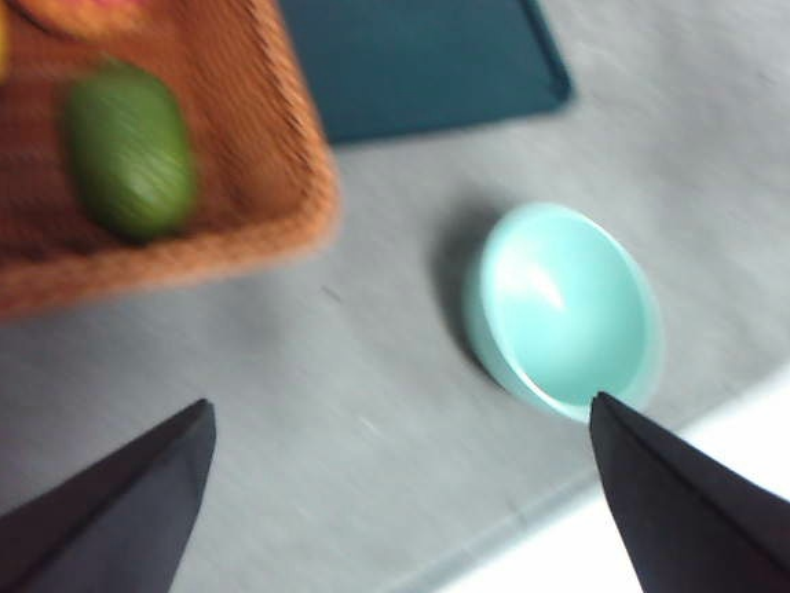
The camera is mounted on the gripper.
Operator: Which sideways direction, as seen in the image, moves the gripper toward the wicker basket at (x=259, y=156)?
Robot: left
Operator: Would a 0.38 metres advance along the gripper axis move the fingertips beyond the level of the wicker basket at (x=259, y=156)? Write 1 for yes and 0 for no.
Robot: 1
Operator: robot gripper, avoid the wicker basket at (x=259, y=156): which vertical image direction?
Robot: down
